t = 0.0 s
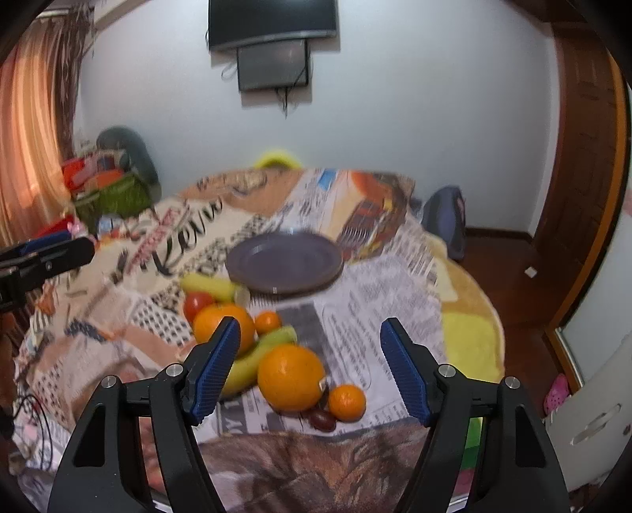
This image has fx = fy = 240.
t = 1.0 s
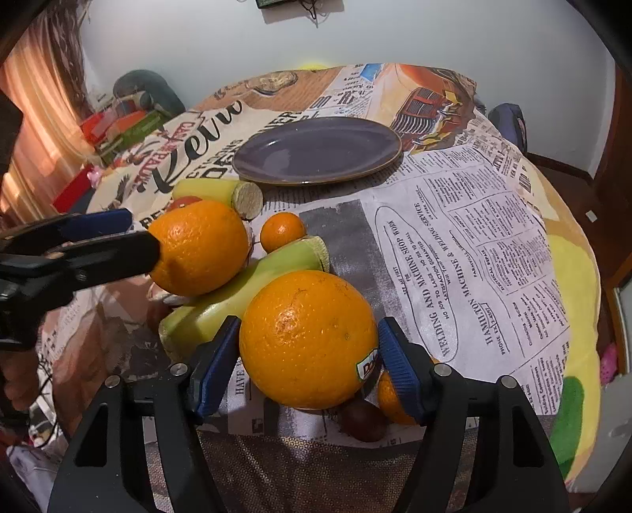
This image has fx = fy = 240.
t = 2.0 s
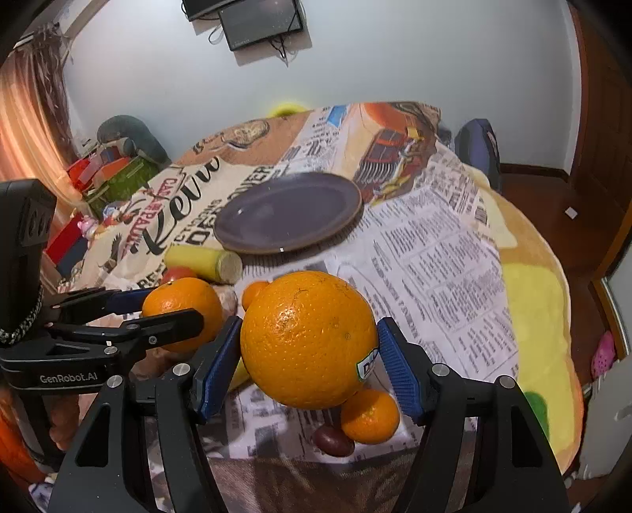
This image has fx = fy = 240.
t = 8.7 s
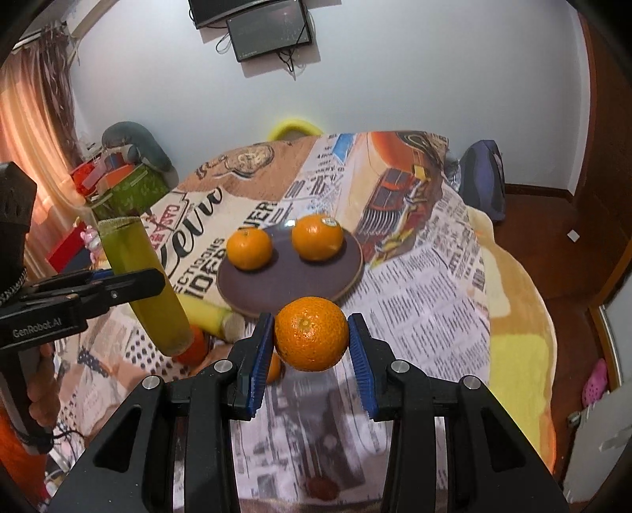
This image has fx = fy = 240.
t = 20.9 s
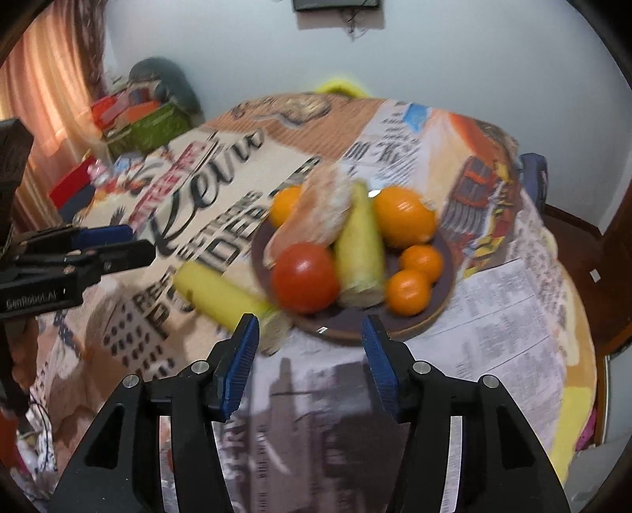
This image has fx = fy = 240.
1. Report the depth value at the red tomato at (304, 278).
15.3 centimeters
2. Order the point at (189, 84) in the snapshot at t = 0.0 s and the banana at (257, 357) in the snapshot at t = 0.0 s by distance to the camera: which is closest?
the banana at (257, 357) in the snapshot at t = 0.0 s
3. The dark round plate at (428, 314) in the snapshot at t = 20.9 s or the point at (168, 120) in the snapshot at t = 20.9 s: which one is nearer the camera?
the dark round plate at (428, 314) in the snapshot at t = 20.9 s
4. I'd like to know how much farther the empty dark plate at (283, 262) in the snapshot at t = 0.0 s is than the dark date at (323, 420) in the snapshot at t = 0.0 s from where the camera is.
22.2 centimeters
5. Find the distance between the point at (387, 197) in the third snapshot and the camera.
29.7 centimeters
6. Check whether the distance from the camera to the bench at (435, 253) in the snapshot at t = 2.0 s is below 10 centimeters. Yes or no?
no
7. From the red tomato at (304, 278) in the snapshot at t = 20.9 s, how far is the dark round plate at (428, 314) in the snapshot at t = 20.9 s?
9.9 centimeters
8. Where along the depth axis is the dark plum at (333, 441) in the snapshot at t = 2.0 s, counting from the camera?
12.5 centimeters
